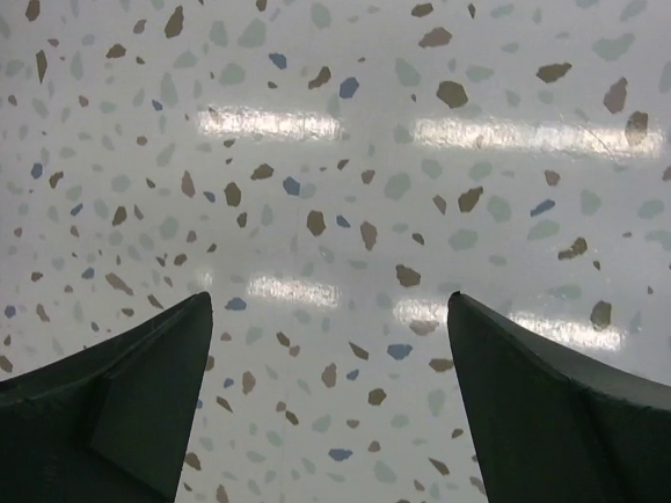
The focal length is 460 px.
1. How far does the spot at (497,440) sit from the spot at (145,437), in millimeters? Digits only.
78
2. Say the depth of the spot at (145,437). Measure in millimeters. Digits only.
96
3. distance from camera to the spot at (444,259), in millimeters? Digits only.
319
4. Need depth of the spot at (497,440) from the camera. Measure in millimeters. Digits only.
105
5. Give me the depth of the spot at (535,85). Measure in millimeters. Digits only.
287
6. Can you tell how much farther the camera is from the spot at (312,101) than from the spot at (138,365), in millimeters? Digits only.
235
7. Can you tell how far the spot at (438,218) is from the camera, in millimeters? Digits only.
316
8. Compute the norm of the vector from the spot at (138,365) to the spot at (312,101). Measure in millimeters. Digits only.
270
